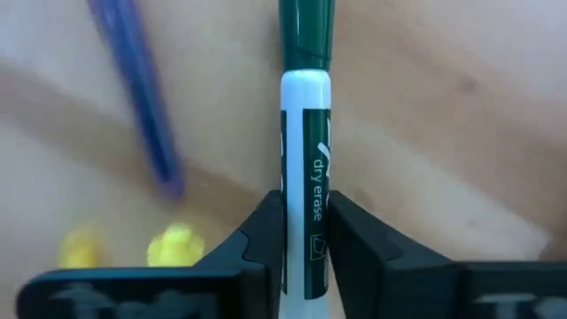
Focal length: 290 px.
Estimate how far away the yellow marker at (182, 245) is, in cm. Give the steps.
True size ≈ 2.0 cm
Endpoints: (150, 245), (204, 245)
Apparent size = 204 - 150 = 54 px
Distance = focal length × true size / apparent size = 290 × 2.0 / 54 = 10.7 cm
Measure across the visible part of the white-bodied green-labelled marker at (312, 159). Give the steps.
True size ≈ 1.6 cm
Endpoints: (282, 159), (330, 159)
Apparent size = 330 - 282 = 48 px
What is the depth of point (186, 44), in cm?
10.2
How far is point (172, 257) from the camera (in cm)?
10.3
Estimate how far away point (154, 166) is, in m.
0.106
